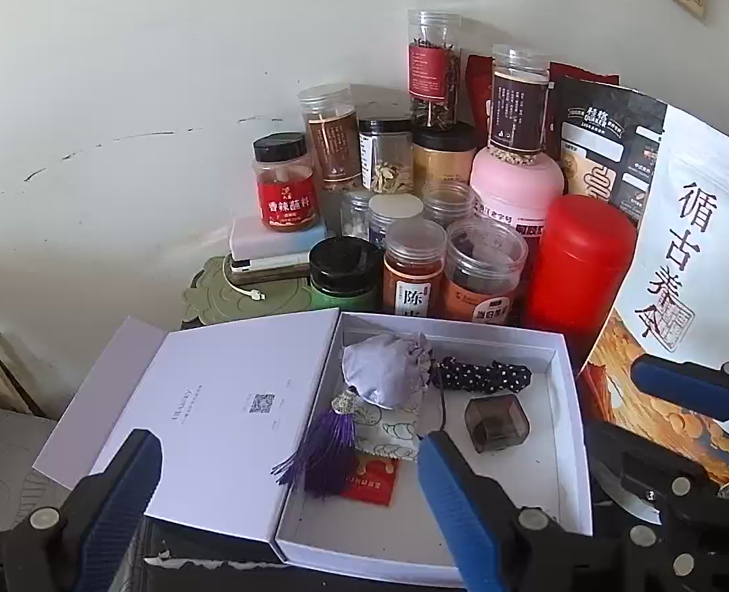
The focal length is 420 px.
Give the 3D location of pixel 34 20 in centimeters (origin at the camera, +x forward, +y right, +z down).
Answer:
(29.5, -36.8, -34.7)

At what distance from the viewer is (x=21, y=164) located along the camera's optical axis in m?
0.402

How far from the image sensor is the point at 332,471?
299mm

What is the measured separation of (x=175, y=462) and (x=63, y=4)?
20.55 inches

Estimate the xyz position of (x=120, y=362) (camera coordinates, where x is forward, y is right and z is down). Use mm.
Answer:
(407, -274, 75)

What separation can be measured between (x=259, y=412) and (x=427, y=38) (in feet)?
1.353

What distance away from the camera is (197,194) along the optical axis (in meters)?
0.497

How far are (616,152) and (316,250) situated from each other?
14.03 inches

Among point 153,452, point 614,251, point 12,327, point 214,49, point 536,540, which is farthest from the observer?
point 12,327

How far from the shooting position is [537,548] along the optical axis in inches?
2.59

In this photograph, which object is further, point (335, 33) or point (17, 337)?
point (17, 337)

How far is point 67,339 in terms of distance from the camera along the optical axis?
60.1cm

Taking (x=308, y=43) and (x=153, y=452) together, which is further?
(x=308, y=43)

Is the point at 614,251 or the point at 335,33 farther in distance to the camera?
the point at 335,33

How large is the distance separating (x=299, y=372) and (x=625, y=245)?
323 millimetres

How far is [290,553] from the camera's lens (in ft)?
0.805

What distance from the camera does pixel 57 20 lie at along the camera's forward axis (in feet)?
1.008

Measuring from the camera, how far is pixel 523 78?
34.2 centimetres

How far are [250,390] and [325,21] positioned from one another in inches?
15.78

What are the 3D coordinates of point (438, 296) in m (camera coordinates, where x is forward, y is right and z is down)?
(0.420, 0.075, 0.000)

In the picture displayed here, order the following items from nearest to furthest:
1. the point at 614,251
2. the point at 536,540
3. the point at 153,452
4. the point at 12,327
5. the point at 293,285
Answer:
the point at 536,540, the point at 153,452, the point at 614,251, the point at 293,285, the point at 12,327

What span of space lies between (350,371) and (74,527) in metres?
0.262

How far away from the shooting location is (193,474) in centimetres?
28.4
